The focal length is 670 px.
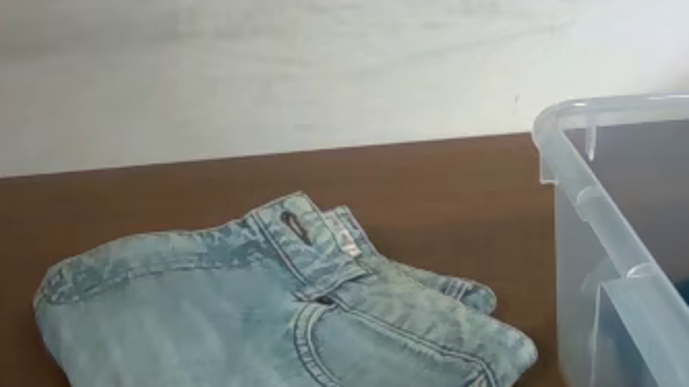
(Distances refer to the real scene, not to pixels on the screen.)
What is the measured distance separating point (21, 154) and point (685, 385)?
61.8cm

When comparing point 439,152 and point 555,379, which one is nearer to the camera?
point 555,379

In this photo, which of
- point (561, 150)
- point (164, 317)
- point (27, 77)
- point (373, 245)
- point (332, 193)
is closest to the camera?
point (561, 150)

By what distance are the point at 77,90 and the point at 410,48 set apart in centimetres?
30.2

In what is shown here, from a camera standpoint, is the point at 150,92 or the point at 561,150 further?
the point at 150,92

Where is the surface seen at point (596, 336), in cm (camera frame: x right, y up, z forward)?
(10.8, -6.1, 28.9)

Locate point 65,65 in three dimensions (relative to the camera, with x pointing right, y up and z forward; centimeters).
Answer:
(-25.1, 11.5, 59.8)

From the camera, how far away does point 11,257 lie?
0.509 m

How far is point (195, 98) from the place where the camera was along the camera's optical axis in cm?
61.3

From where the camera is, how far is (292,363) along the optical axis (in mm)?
335

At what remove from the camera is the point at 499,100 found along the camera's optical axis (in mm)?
615

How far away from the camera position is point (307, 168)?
0.603m

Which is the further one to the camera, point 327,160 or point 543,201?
point 327,160

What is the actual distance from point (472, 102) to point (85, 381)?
0.416 meters

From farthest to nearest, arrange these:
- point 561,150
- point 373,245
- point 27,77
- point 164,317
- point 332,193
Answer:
point 27,77
point 332,193
point 373,245
point 164,317
point 561,150

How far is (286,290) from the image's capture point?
1.266 ft

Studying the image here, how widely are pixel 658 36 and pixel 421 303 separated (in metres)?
0.367

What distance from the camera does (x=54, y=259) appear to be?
19.68 inches

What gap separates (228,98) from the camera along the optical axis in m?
0.613

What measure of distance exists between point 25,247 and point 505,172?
15.45 inches

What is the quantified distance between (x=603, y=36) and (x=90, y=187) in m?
0.471

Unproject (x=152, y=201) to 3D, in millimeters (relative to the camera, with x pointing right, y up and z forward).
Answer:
(-166, -7, 571)

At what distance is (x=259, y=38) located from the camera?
0.589 metres
